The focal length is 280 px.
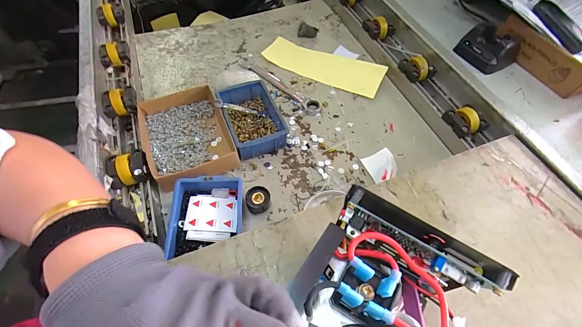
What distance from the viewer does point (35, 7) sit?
113.7 cm

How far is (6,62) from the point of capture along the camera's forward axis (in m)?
1.334

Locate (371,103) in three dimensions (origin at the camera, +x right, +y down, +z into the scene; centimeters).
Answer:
(16.6, -12.3, 58.1)

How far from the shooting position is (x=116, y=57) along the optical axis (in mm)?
554

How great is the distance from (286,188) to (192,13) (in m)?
0.703

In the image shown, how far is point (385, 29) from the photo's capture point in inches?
24.87

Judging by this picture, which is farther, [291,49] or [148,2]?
[148,2]

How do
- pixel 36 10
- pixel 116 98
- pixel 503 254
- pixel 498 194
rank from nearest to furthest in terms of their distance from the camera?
pixel 503 254, pixel 498 194, pixel 116 98, pixel 36 10

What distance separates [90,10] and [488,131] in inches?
32.36

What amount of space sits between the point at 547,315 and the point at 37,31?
5.995 ft

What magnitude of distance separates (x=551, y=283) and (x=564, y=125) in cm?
27.6

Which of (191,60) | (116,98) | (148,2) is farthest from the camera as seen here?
(148,2)

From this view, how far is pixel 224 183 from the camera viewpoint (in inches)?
16.84

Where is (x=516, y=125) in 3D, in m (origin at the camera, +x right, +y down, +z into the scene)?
(0.357, -0.061, 0.448)

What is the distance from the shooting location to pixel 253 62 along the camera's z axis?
0.644 meters

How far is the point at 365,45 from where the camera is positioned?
0.651 metres

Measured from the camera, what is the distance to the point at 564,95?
1.579 ft

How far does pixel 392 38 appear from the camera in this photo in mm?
636

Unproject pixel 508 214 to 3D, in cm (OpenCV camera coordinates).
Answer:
(28.7, 6.7, 37.2)

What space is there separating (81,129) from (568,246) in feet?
2.200

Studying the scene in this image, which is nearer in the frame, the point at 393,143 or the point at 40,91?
the point at 393,143

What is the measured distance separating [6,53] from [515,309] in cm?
198.3
